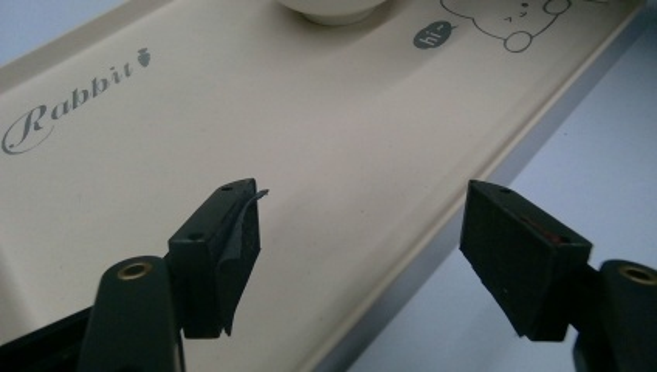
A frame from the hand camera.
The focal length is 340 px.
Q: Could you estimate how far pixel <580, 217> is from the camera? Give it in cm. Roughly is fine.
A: I'd estimate 15 cm.
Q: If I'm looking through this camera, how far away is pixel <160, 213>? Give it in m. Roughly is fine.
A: It's 0.16 m away.
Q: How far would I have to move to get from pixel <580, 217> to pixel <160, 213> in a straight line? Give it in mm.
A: roughly 196 mm
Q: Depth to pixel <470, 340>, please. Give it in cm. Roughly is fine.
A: The depth is 13 cm.
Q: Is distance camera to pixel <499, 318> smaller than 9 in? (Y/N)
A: Y
